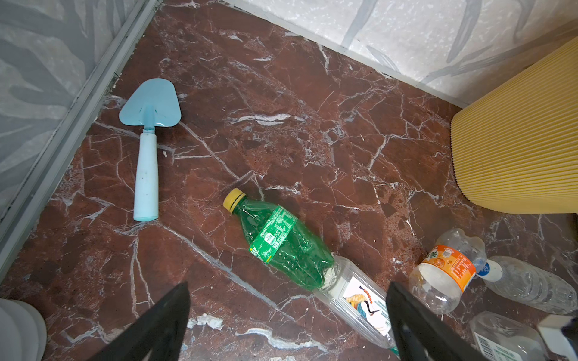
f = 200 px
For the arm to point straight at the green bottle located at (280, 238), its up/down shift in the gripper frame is 9.2 centimeters down.
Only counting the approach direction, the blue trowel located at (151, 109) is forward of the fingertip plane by 21.8 centimeters.
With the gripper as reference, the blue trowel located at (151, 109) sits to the left.
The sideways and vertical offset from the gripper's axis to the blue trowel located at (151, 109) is 17.7 centimeters left and 4.5 centimeters up.
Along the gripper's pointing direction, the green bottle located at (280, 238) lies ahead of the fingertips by 13.9 centimeters.
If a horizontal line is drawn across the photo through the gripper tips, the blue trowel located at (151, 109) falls above it.
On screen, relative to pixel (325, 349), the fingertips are higher.
